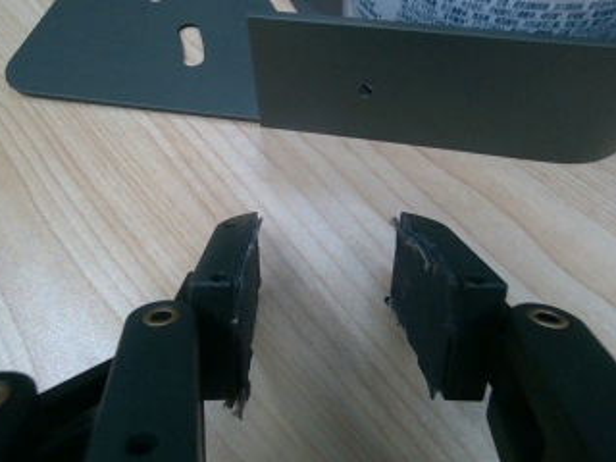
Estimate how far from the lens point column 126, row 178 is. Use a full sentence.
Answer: Point column 126, row 178 has a depth from the camera of 0.130 meters.
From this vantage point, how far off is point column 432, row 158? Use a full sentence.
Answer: Point column 432, row 158 lies at roughly 0.134 meters from the camera.
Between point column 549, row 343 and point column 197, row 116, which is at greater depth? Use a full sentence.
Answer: Ranking point column 549, row 343 and point column 197, row 116 by depth, the farther comes out as point column 197, row 116.
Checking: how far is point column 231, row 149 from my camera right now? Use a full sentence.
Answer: Point column 231, row 149 is at a depth of 0.136 meters.
